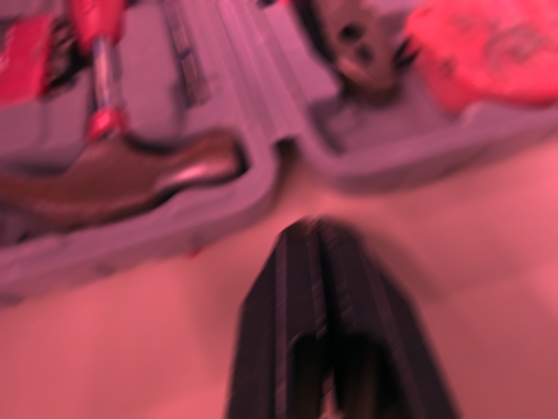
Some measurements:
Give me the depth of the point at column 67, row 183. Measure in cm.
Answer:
9.6 cm
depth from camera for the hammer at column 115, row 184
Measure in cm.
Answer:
9.6 cm
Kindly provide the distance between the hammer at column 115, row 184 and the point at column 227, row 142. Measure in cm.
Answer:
3.4 cm
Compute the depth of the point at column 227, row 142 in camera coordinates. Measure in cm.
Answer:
9.9 cm
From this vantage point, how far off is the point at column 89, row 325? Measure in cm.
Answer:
10.0 cm
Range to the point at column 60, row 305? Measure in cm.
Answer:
10.2 cm
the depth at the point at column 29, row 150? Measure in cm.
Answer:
10.6 cm
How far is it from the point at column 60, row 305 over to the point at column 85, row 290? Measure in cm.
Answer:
0.9 cm
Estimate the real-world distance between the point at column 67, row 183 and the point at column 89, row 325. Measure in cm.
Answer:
4.2 cm
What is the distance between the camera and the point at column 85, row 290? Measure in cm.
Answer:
10.3 cm
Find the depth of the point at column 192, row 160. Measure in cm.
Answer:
9.7 cm
